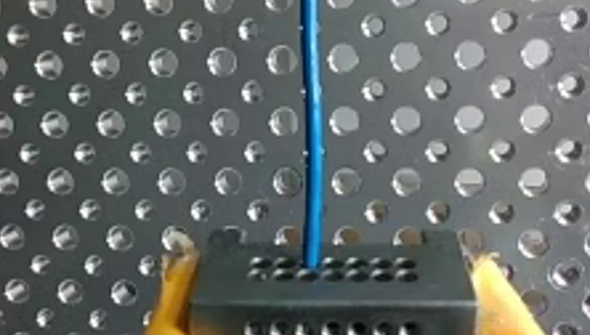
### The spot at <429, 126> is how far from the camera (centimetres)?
25.4 centimetres

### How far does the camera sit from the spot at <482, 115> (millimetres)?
251 millimetres

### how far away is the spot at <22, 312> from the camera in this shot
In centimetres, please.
29.3 centimetres

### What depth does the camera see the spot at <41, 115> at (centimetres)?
27.8 centimetres

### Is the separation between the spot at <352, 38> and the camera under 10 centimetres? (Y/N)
N

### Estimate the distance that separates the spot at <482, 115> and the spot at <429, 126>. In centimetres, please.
1.7 centimetres

